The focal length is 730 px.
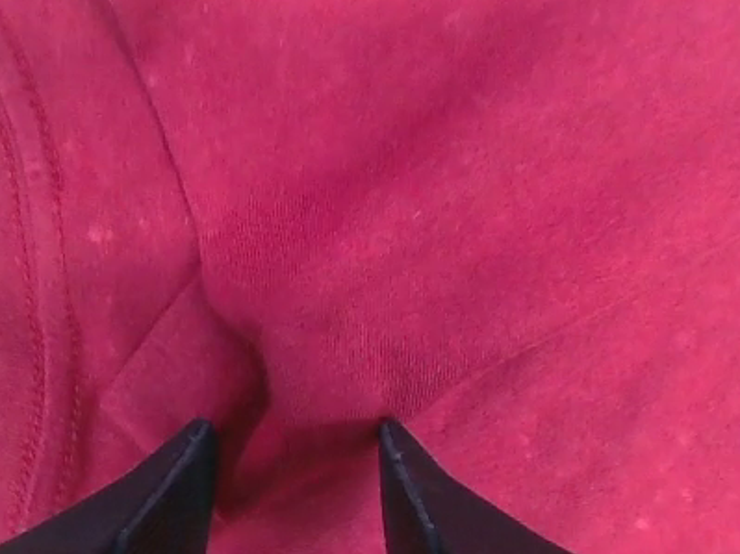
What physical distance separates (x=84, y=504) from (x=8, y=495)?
0.237ft

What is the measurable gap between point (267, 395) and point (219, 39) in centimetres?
7.1

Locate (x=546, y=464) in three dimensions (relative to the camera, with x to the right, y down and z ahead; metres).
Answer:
(0.040, 0.043, 0.165)

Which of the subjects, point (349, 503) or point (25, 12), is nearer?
point (25, 12)

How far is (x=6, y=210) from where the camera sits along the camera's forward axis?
0.14m

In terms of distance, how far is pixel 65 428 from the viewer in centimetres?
15.0

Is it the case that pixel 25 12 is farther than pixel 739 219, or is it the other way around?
pixel 739 219

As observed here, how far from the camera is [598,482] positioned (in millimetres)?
167

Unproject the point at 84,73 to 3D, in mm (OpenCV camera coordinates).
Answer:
(-55, -39, 140)

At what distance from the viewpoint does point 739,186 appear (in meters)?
0.15

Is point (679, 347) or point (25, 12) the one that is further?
point (679, 347)

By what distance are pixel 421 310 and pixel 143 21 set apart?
77 millimetres

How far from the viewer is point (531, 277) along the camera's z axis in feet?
0.49

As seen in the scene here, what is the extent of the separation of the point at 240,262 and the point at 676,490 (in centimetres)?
11.4

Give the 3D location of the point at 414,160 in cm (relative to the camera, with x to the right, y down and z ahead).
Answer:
(0.9, -2.3, 14.7)

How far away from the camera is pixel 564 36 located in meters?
0.15

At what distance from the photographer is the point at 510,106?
14.6cm

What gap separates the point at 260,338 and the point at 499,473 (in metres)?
0.06

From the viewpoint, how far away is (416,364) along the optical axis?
150 millimetres

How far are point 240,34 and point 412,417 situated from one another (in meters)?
0.09

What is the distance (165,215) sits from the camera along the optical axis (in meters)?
0.14
